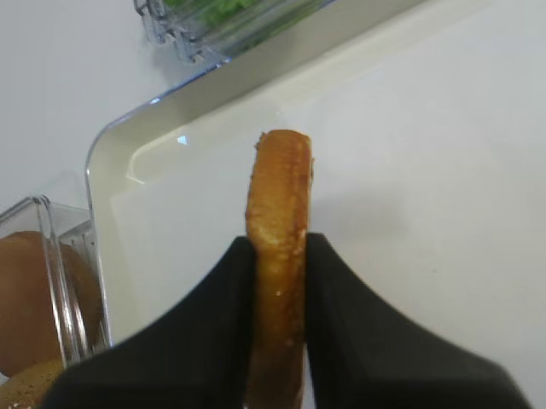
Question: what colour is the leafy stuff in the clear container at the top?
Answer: it's bright green.

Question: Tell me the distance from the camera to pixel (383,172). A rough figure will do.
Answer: 0.20 m

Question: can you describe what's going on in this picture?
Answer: a dark two-fingered gripper is reaching over a shallow cream tray with a browned, food-like item between its fingers. there's a clear container with something leafy at the top, and another clear container with rounded brown items on the left.

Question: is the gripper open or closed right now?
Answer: it looks closed around the item between its fingers.

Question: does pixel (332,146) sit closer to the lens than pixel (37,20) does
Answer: yes

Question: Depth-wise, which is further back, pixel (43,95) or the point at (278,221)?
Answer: pixel (43,95)

